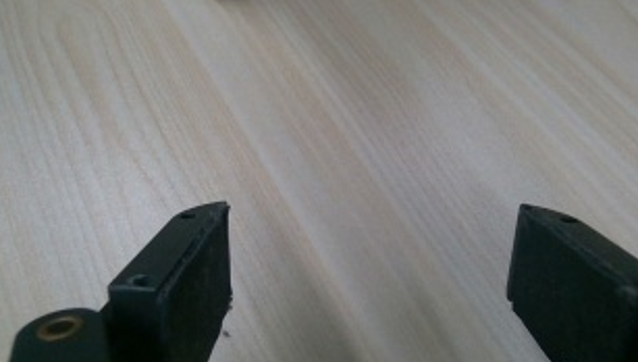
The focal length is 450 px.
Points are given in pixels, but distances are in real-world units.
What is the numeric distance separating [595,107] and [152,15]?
164 millimetres

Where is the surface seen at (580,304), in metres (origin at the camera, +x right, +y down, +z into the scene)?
(0.045, 0.021, 0.075)

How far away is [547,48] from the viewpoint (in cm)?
16.5

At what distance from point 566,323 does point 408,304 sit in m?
0.06

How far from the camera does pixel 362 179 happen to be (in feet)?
0.48

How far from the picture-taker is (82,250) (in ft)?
0.46

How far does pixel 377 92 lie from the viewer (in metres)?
0.16

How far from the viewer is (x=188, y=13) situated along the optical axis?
0.571 ft

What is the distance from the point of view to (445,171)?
0.15m

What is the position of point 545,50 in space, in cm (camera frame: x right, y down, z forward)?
(8.3, -4.7, 16.5)

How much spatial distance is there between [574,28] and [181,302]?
0.17 metres

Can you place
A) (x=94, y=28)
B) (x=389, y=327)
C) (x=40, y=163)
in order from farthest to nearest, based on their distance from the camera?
(x=94, y=28) → (x=40, y=163) → (x=389, y=327)

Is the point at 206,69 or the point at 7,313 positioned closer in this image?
the point at 7,313

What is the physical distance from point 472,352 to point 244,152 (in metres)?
0.09

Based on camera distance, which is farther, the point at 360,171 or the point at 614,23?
the point at 614,23

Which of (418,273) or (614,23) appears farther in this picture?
(614,23)

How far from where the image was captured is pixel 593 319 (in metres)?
0.07

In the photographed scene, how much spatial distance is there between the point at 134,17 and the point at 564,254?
166 millimetres

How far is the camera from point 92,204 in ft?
0.48

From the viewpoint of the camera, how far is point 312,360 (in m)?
0.13

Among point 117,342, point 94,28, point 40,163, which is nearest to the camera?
point 117,342

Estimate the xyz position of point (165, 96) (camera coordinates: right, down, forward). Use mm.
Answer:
(-54, -29, 161)
